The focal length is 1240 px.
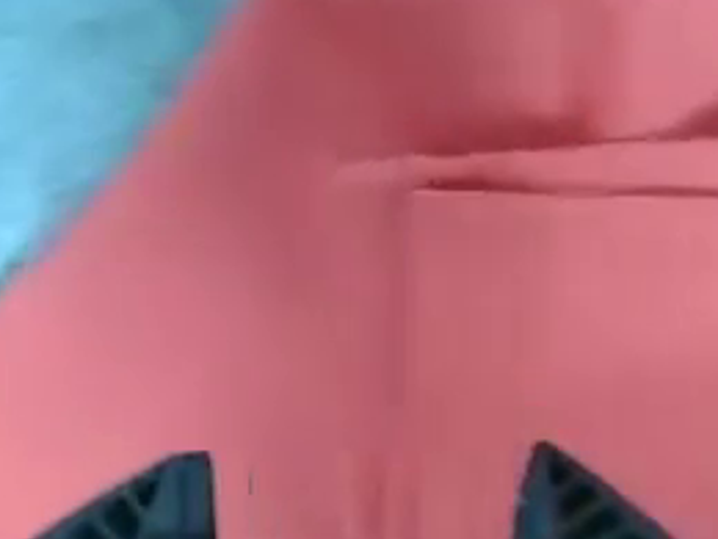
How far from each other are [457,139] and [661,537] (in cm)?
10.4

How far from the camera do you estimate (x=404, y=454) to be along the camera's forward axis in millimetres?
208

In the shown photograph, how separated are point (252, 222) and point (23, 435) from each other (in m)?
0.054

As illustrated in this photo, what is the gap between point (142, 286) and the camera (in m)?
0.210

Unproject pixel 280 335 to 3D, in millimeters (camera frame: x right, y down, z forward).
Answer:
(-13, 11, 208)

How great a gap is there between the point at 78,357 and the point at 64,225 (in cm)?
2.3

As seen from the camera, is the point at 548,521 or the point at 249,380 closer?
the point at 548,521

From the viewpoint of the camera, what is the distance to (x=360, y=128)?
20.7 cm

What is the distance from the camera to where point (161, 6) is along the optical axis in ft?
0.682

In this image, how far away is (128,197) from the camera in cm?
20.9

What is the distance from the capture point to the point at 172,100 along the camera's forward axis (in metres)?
0.208

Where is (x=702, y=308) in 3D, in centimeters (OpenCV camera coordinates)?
(5.3, 0.6, 19.8)

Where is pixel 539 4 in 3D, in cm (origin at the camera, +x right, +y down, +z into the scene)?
(2.9, -4.2, 20.2)

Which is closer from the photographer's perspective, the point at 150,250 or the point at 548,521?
the point at 548,521

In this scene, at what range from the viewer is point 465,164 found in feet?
0.670

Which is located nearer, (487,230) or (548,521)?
(548,521)

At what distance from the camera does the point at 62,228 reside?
0.210 metres

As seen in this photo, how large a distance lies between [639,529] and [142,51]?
0.419 ft

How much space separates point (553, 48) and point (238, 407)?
0.078 m

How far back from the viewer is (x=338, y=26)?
0.673 ft
